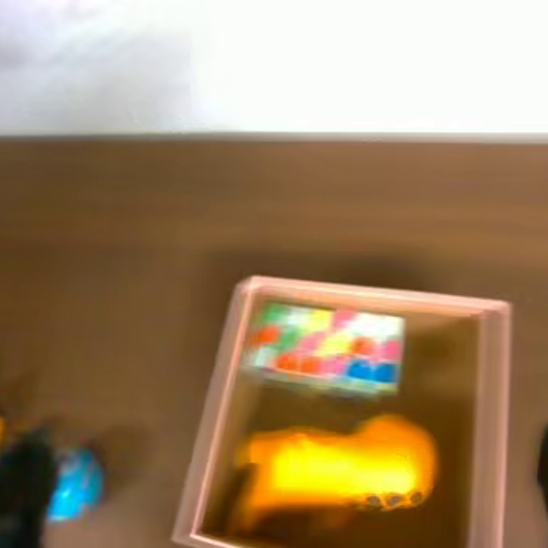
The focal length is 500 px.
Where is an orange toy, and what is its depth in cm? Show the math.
Position in the image: (367, 471)
Opposite edges: (247, 482), (435, 455)
Span in pixels = √((435 - 247)² + (482 - 455)²) = 190 px
Real span ≈ 14.0 cm
Distance = focal length × real span / span in pixels = 500 × 14.0 / 190 = 36.8 cm
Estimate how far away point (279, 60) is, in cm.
46.9
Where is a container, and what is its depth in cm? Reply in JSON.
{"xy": [451, 396], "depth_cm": 41.1}
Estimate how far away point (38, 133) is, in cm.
64.7
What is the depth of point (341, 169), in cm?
53.4
